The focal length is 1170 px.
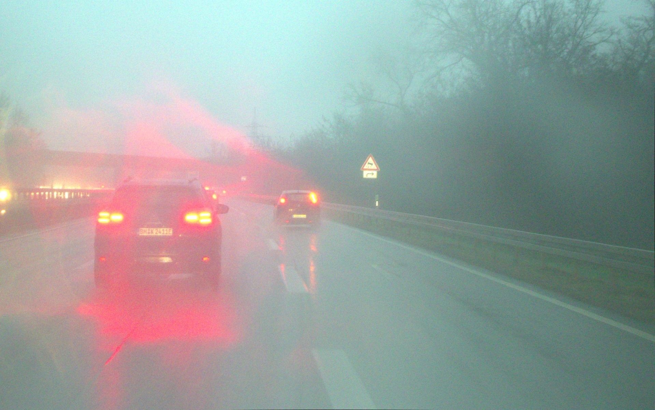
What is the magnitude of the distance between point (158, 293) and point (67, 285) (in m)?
1.22

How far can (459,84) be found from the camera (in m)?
50.0

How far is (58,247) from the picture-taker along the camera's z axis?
1576 cm

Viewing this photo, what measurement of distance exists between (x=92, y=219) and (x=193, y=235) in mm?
1360

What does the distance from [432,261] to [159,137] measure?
35228 mm

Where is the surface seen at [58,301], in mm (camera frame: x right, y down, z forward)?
(-3551, 1333, 15540)

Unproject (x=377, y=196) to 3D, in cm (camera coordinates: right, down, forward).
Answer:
(225, -19, 5050)

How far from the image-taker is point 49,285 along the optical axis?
15.6 m

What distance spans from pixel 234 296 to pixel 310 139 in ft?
114

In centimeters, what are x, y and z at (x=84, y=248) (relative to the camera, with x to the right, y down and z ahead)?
(-325, 64, 1577)

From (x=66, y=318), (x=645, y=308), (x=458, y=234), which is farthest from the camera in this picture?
(x=458, y=234)

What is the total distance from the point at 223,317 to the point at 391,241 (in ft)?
115

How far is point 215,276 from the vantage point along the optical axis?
1602cm

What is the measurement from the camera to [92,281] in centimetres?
1587

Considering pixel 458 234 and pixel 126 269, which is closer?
pixel 126 269

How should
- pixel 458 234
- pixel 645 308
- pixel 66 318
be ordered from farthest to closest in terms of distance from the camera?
1. pixel 458 234
2. pixel 66 318
3. pixel 645 308

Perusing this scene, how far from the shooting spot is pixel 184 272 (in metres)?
15.9

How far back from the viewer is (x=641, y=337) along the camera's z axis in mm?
12461

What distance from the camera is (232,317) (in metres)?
15.9

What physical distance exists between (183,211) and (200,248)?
21.8 inches

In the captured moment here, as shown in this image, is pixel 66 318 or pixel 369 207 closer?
pixel 66 318

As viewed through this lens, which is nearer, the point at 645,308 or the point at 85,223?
the point at 645,308

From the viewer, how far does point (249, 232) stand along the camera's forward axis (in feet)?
52.7
